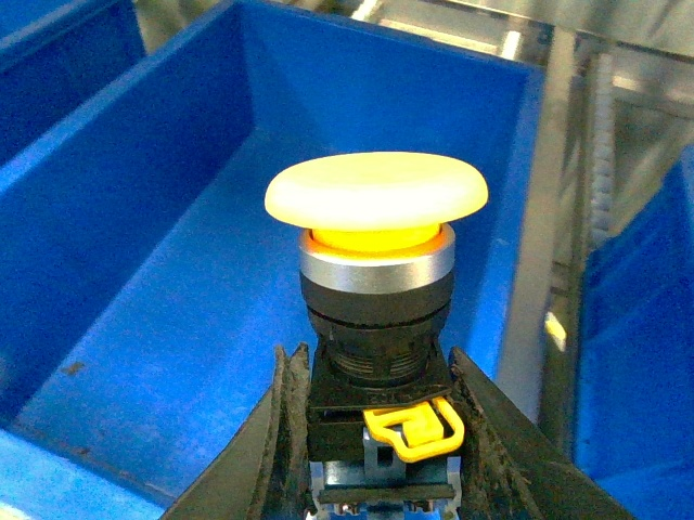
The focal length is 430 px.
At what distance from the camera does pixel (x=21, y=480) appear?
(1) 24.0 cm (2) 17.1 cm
(2) 17.1 cm
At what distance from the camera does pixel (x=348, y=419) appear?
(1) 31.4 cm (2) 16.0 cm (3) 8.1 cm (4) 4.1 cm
(3) 8.1 cm
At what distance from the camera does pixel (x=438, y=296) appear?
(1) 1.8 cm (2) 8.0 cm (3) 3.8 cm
(2) 8.0 cm
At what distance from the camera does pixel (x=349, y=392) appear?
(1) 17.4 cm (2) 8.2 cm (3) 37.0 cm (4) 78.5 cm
(2) 8.2 cm
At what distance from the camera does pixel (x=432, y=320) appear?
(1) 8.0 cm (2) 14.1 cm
(1) 8.0 cm
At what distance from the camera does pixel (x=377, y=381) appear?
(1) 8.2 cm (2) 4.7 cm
(1) 8.2 cm
